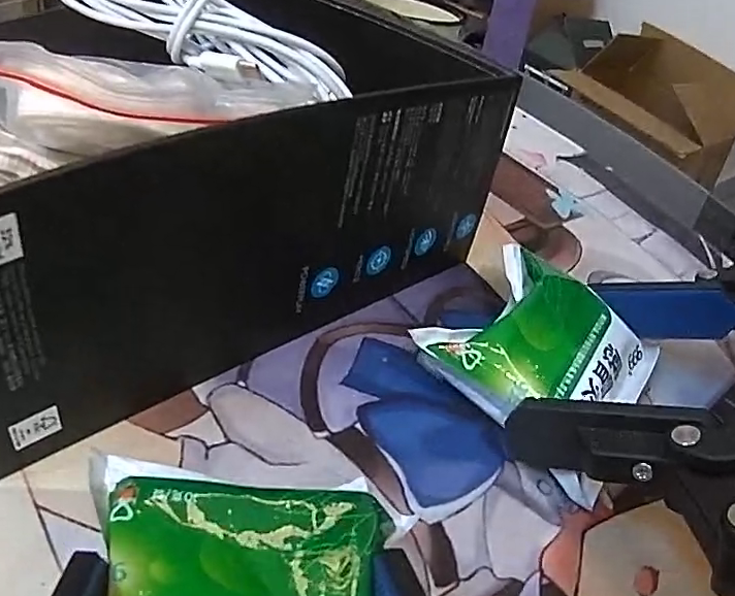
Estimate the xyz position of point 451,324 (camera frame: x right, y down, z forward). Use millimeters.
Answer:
(27, 8, 205)

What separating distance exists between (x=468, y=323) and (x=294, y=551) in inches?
4.39

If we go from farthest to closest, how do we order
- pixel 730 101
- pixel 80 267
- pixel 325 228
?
pixel 730 101
pixel 325 228
pixel 80 267

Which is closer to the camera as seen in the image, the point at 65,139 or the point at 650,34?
the point at 65,139

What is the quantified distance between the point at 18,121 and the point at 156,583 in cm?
10.4

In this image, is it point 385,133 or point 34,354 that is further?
point 385,133

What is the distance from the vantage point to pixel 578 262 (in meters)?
0.25

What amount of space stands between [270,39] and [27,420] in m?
0.14

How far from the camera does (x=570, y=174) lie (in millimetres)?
323

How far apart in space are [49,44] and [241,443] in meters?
0.15

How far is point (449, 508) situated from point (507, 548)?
0.02m

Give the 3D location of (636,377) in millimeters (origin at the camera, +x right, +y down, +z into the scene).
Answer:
(88, 22, 191)

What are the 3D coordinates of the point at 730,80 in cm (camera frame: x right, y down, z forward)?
(87.7, -54.0, 127.3)

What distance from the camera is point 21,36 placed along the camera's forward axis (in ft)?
0.58

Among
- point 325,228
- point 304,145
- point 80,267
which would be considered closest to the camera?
point 80,267

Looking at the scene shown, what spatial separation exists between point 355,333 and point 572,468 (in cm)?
7.6

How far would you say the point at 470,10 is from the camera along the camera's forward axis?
1.51 m

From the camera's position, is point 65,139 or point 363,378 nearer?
point 65,139

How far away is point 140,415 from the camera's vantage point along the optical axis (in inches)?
5.97

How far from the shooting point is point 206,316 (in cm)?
14.9

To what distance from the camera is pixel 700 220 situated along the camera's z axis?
33.6 centimetres

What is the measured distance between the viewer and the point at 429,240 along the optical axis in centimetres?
20.6

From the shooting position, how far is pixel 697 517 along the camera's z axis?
0.11 m
